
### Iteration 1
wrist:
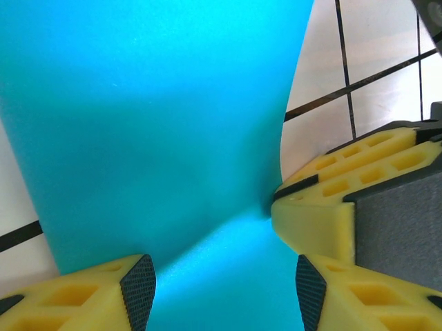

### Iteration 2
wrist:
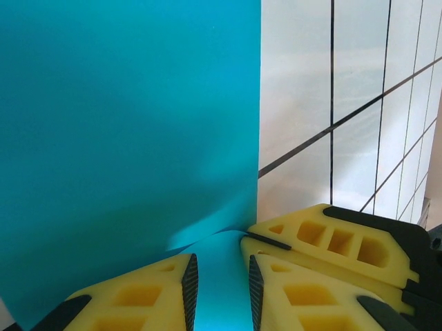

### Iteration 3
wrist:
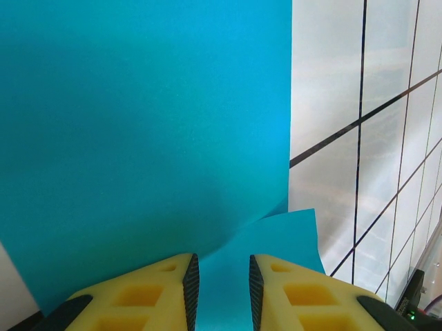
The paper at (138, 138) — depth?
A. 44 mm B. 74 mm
B.
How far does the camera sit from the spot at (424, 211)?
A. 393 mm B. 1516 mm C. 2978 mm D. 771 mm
A.
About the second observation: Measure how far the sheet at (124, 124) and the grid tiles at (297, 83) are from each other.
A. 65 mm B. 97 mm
B.
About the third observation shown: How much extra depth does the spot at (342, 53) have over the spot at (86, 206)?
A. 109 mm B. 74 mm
B.
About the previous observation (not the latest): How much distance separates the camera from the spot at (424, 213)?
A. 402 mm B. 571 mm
B.
